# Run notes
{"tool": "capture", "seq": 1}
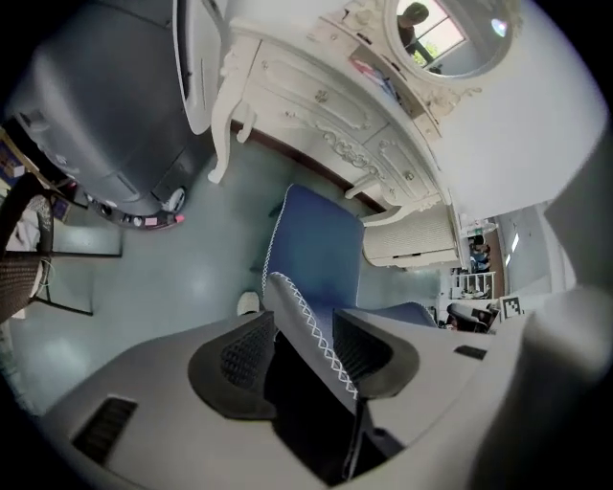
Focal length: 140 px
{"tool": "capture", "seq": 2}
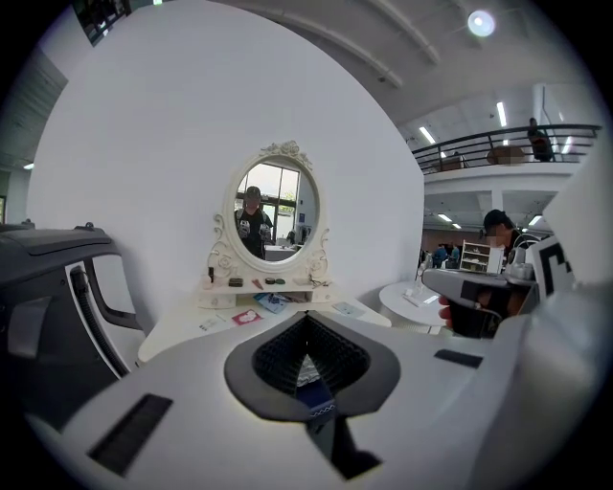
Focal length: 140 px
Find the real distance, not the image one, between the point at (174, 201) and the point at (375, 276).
1433 mm

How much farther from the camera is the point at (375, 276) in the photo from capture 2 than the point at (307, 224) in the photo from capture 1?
662 mm

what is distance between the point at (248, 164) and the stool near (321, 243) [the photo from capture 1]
768 mm

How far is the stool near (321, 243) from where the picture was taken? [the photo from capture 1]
491 mm

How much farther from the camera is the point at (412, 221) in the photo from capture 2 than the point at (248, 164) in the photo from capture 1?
532 mm

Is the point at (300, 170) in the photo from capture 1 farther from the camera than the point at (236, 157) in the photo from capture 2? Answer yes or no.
Yes

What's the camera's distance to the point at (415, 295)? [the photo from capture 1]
1731 mm

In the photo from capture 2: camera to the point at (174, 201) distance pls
520 mm

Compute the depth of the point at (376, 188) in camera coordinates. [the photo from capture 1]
1153 mm

